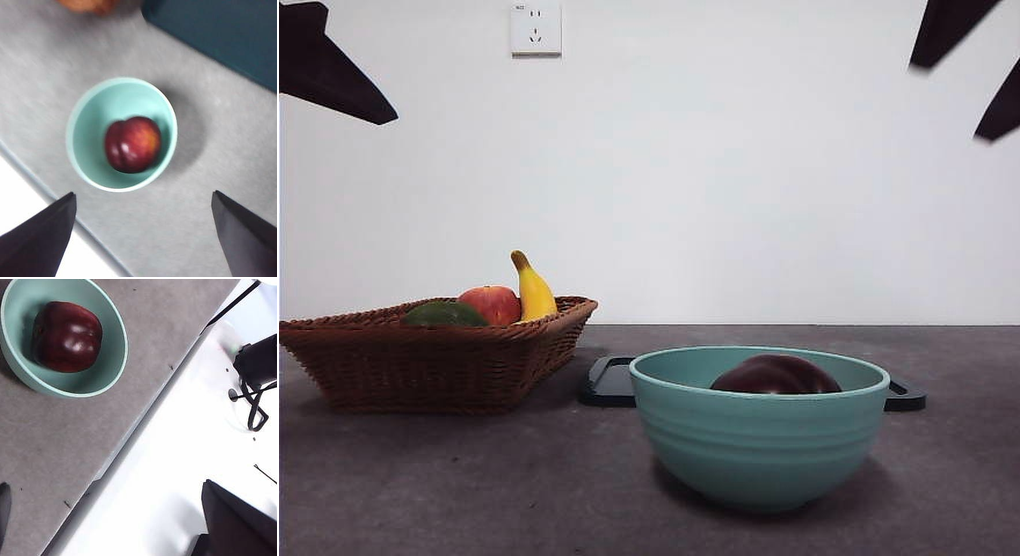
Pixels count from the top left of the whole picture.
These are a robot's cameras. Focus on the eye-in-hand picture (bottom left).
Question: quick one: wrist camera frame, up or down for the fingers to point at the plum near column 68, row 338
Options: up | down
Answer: up

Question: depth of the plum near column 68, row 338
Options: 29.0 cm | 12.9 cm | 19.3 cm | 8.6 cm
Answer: 29.0 cm

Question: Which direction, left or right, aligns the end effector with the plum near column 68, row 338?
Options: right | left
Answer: left

